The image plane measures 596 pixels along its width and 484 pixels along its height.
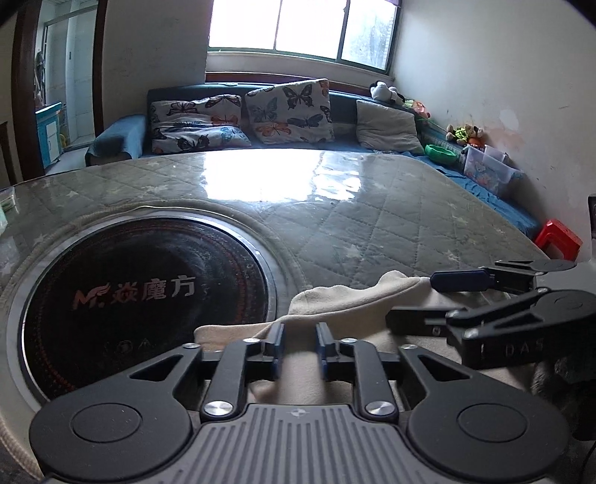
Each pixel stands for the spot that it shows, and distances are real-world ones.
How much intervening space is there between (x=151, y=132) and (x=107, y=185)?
1.420 m

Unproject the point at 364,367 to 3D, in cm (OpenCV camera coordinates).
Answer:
(2.1, 3.5, 8.6)

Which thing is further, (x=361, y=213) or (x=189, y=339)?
(x=361, y=213)

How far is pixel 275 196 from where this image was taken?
0.349 metres

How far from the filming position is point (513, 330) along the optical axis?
3.99 inches

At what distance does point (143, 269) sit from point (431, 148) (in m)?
2.228

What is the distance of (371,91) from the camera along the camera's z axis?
7.011ft

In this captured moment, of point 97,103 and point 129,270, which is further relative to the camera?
point 97,103

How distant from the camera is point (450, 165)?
74.01 inches

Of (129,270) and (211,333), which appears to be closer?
(211,333)

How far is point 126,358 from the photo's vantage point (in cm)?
15.2

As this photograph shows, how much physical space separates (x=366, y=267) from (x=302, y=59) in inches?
109.04

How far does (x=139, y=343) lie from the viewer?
0.163 metres

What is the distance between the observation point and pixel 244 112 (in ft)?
5.514

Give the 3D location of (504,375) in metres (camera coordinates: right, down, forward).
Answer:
(0.162, 0.090, 0.161)

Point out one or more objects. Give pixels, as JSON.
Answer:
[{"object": "round black glass cooktop", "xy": [142, 294]}]

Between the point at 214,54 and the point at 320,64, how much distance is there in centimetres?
105.7

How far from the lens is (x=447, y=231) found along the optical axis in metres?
0.348
